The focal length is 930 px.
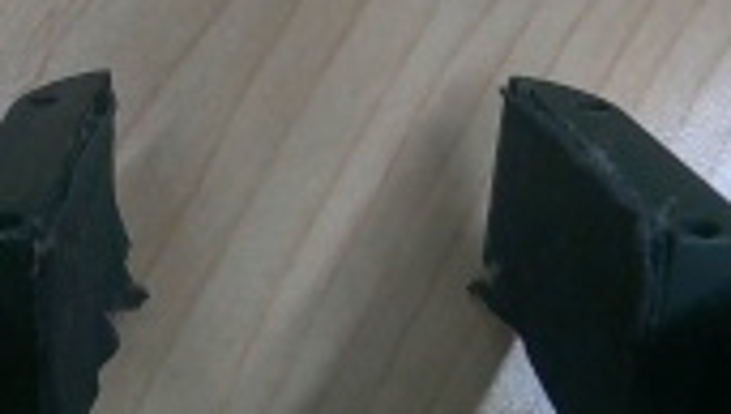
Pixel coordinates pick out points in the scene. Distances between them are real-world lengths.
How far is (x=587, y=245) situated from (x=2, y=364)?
0.048 metres

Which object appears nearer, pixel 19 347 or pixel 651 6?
pixel 19 347

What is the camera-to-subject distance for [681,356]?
0.249ft

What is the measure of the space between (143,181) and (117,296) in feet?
0.050

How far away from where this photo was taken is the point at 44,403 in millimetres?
70

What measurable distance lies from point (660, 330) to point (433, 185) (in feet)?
0.144

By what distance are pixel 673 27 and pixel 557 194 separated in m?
0.051

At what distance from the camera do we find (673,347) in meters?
0.075

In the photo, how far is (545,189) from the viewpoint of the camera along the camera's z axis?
8.7 centimetres

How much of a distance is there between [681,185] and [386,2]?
53 millimetres

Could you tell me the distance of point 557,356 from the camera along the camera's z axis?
87 millimetres

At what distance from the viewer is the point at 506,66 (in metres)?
0.120

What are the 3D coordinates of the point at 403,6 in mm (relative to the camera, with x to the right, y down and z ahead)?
(5, -26, 120)

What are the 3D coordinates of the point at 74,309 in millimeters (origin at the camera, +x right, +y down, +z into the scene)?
(-24, 8, 75)

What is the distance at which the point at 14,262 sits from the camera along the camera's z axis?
6.6cm

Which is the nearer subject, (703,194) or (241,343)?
(703,194)

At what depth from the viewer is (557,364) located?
0.087 m

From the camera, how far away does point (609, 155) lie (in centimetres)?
8.1

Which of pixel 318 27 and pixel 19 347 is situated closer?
pixel 19 347

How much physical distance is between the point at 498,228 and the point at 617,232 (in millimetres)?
26

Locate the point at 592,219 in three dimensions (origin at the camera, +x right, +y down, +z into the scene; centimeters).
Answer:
(1.8, 0.1, 8.0)
